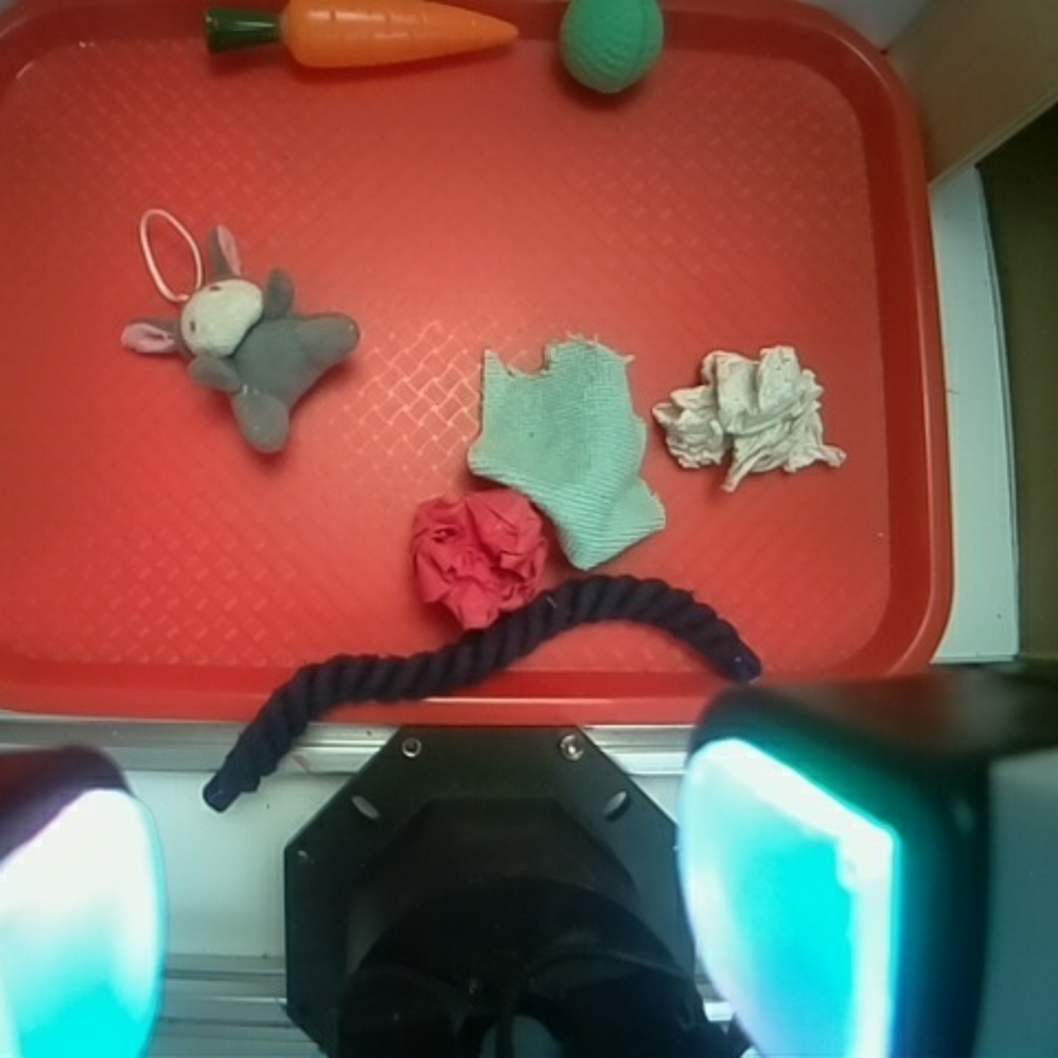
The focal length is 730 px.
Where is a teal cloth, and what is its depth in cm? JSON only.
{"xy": [569, 448], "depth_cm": 26.0}
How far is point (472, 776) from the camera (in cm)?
26.6
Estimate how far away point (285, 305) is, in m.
0.263
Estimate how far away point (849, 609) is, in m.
0.290
